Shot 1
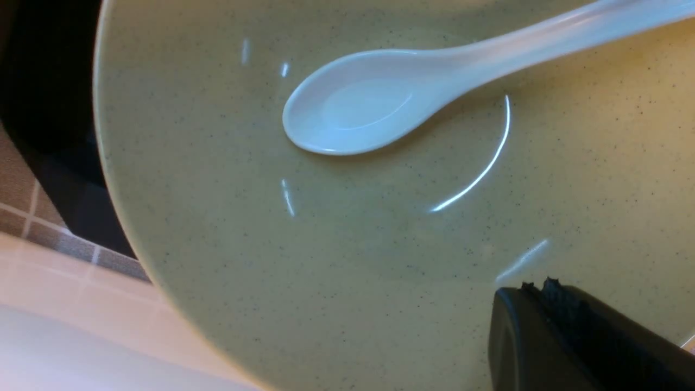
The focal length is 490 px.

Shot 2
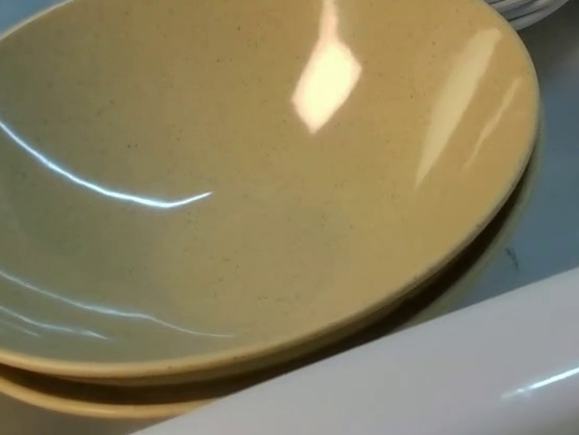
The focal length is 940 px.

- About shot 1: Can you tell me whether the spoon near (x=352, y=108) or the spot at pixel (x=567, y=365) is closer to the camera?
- The spot at pixel (x=567, y=365).
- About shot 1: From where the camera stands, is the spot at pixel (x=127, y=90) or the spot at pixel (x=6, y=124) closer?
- The spot at pixel (x=127, y=90).
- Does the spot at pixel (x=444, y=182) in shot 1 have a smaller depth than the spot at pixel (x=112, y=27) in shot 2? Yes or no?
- Yes.
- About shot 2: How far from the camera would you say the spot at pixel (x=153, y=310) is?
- 14.3 inches.
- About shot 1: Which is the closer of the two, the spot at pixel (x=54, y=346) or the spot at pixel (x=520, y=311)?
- The spot at pixel (x=520, y=311).
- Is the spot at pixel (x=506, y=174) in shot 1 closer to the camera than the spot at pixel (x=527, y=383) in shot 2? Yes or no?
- No.
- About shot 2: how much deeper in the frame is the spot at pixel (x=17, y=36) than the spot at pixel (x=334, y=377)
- 8.1 inches.
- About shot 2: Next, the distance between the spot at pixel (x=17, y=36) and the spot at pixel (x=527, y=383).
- 11.2 inches.
